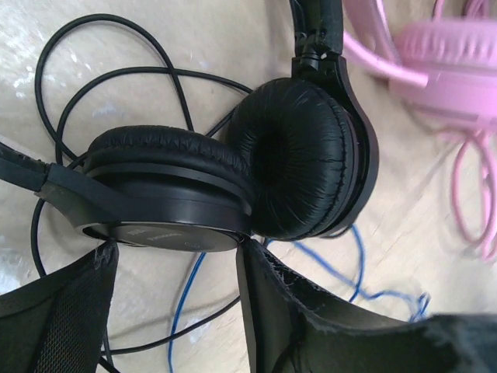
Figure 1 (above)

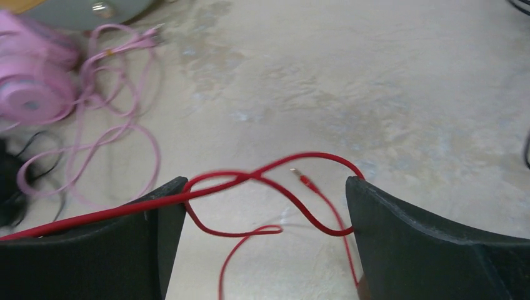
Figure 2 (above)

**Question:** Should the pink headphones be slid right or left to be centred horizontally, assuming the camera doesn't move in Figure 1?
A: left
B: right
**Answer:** A

